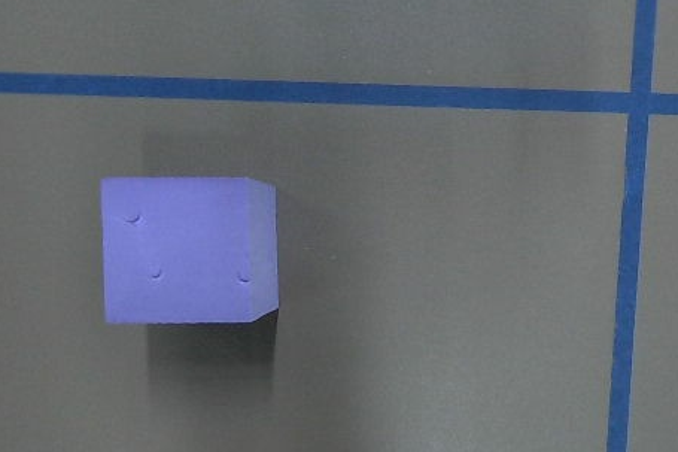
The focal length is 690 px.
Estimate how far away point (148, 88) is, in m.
0.34
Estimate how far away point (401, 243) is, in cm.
34.2
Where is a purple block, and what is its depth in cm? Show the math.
Pixel: (187, 240)
Opposite edges: (189, 178), (189, 322)
Size in pixels = 322 - 178 = 144 px
True size ≈ 6.0 cm
Depth = focal length * true size / size in pixels = 690 * 6.0 / 144 = 28.8 cm
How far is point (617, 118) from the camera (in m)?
0.34
